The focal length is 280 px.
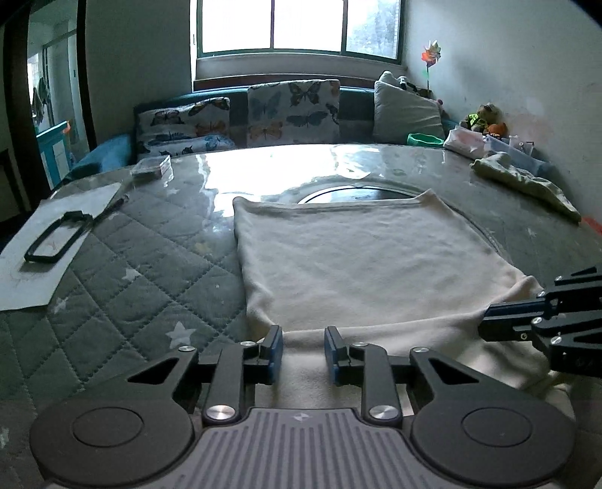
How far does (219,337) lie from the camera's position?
19.1cm

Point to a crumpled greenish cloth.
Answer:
[527, 181]

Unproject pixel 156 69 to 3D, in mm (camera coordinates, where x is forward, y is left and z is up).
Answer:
(1335, 983, 1306)

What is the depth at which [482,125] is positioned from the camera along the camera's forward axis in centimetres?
157.1

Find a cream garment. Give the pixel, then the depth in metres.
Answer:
(361, 263), 0.259 metres

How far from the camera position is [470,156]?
59.6cm

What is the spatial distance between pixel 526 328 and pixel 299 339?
0.510ft

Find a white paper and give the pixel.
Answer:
(45,241)

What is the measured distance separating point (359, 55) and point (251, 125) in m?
1.646

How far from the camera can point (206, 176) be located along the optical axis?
0.416 metres

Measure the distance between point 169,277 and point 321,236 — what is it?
156mm

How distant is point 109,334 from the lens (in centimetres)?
18.1

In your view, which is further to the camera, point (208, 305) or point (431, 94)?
point (431, 94)

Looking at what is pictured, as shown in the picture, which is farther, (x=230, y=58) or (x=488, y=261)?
(x=230, y=58)

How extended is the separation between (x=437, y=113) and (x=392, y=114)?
43.2 centimetres

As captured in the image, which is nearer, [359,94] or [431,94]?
[359,94]

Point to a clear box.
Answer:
(152, 169)

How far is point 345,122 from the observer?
5.876ft

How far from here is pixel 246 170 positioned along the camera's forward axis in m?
0.433

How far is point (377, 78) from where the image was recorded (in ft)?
7.528

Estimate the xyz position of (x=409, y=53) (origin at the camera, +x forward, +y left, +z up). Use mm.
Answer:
(2119, -1091, 2170)
